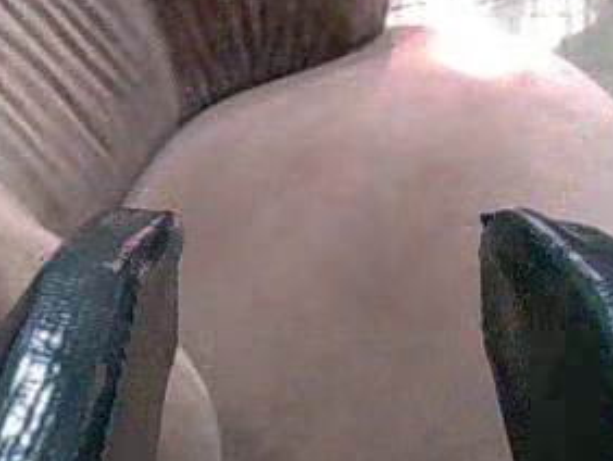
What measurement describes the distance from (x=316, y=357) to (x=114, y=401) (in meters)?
0.577

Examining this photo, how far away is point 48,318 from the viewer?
0.232 ft

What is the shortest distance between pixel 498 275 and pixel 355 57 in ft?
2.983

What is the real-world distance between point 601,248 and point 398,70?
2.821ft

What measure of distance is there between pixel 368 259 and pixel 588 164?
216 millimetres

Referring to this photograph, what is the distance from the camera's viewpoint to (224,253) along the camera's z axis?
29.66 inches

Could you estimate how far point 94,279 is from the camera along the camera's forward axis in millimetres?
75

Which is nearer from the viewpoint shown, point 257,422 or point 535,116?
point 257,422

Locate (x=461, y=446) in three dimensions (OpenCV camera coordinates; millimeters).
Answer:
(97, 136, 582)

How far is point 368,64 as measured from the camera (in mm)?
965

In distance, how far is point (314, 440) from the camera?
594mm

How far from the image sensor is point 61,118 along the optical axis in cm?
78.7

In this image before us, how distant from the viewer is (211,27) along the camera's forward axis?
955 millimetres

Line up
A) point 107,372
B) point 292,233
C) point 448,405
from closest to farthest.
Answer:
point 107,372 < point 448,405 < point 292,233

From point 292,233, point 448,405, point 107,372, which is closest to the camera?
point 107,372

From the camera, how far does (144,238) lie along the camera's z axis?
0.290ft

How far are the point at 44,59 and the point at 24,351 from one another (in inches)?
30.36

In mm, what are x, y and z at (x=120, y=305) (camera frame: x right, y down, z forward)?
(-15, 6, 73)

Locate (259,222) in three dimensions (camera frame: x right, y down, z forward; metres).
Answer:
(-0.042, -0.007, 0.772)

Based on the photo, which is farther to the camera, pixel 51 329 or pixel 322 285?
pixel 322 285

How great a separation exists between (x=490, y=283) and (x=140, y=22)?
84.7 centimetres

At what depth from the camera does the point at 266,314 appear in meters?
0.682
